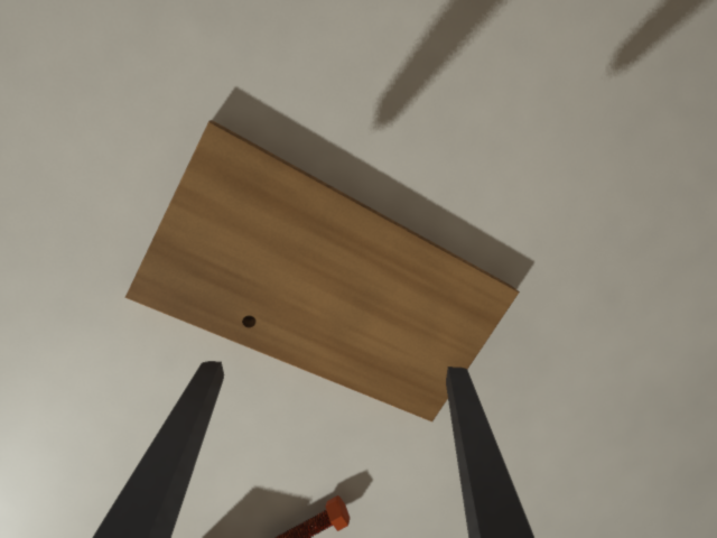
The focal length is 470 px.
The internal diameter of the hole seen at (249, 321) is 0.2 inches.
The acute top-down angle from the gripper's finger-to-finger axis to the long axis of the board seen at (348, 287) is 30°.
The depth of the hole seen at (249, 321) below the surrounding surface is 0.3 inches.
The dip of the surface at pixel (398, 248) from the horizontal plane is 0°.
